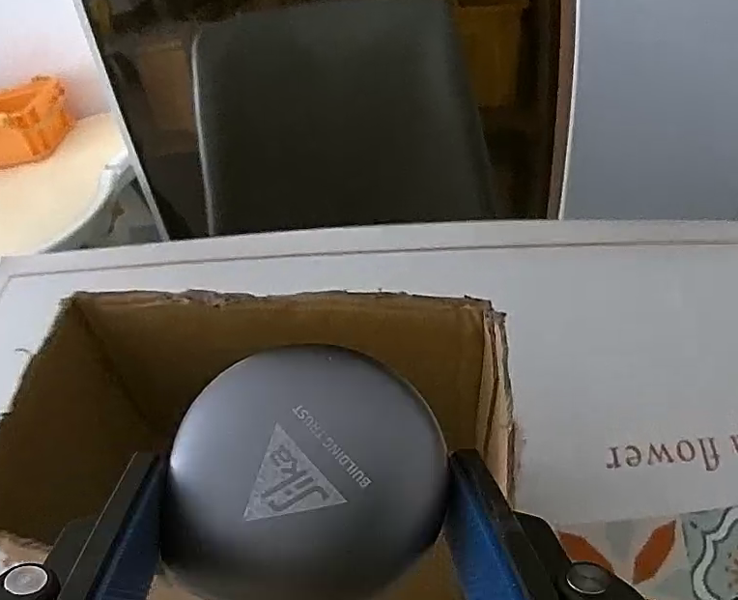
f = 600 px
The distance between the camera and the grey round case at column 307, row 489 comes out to 9.8 centimeters.
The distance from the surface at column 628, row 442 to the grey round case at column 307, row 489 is 34.5 centimeters.
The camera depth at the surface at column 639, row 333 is 44.2 centimeters.
